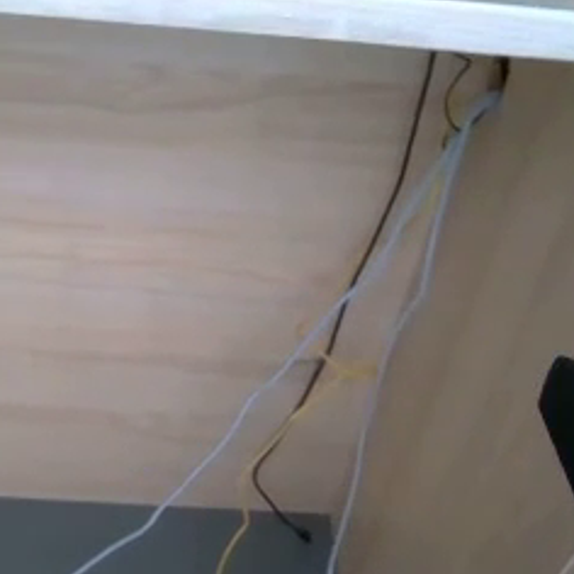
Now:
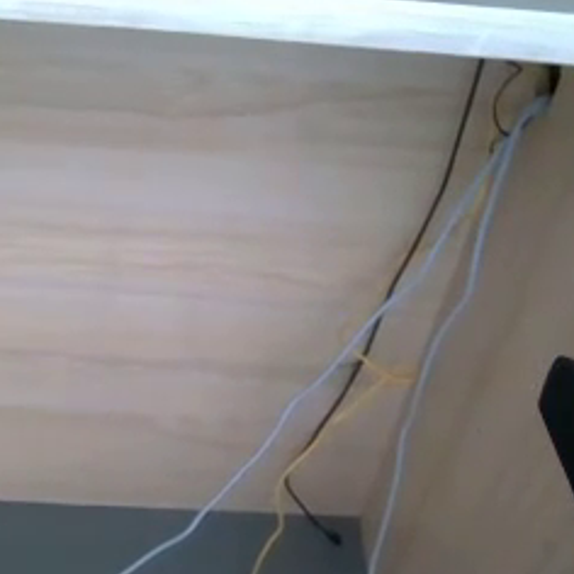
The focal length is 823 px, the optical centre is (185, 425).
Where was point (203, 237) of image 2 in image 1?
[162, 231]
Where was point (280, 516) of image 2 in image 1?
[245, 513]
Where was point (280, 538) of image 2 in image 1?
[246, 534]
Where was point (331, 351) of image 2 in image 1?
[290, 347]
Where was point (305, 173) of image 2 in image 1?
[261, 168]
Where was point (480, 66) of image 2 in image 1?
[431, 59]
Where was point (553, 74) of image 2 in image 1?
[503, 68]
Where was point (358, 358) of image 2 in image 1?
[320, 354]
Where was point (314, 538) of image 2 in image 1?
[284, 535]
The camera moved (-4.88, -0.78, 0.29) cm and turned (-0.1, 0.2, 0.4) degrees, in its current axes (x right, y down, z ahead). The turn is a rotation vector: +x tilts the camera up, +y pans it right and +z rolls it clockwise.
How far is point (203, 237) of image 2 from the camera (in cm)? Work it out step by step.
Same point in image 1: (162, 231)
Lens distortion: small
Corrected for the turn = (162, 231) rotated by (0.1, -0.2, -0.4) degrees = (158, 230)
Shift in x = 158 − 203 = -45 px
Pixels from centre = 158 − 185 = -27 px
Depth = (focal length × move right − pixels from centre × move ahead) ÷ shift = (823 × (-4.88) − (-27) × 0.29) ÷ (-45) = (-4016.24 − (-7.83)) ÷ (-45) = -4008.41 ÷ (-45) = 89.1 cm
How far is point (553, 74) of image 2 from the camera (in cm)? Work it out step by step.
Same point in image 1: (503, 68)
Lens distortion: small
Corrected for the turn = (503, 68) rotated by (0.1, -0.2, -0.4) degrees = (497, 65)
Shift in x = 497 − 553 = -56 px
Pixels from centre = 497 − 185 = 312 px
Depth = (focal length × move right − pixels from centre × move ahead) ÷ shift = (823 × (-4.88) − 312 × 0.29) ÷ (-56) = (-4016.24 − 90.48) ÷ (-56) = -4106.72 ÷ (-56) = 73.3 cm
